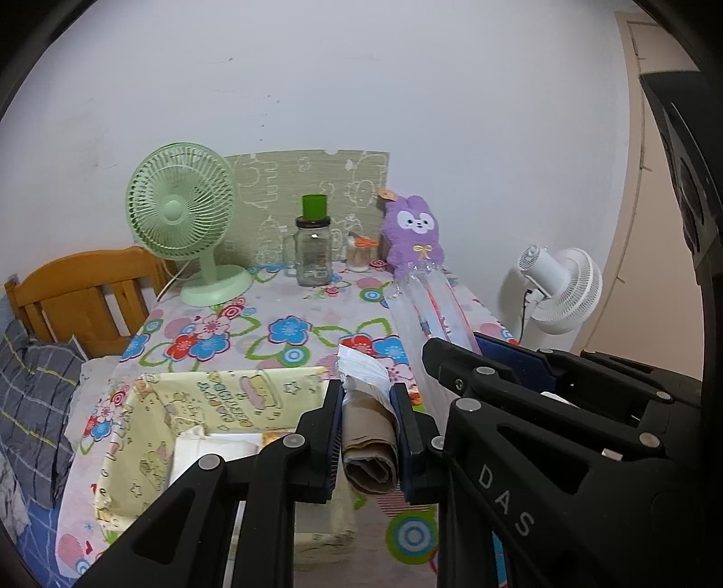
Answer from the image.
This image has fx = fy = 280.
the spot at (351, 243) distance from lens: 628 mm
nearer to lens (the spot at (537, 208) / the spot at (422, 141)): The spot at (422, 141)
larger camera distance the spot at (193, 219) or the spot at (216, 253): The spot at (216, 253)
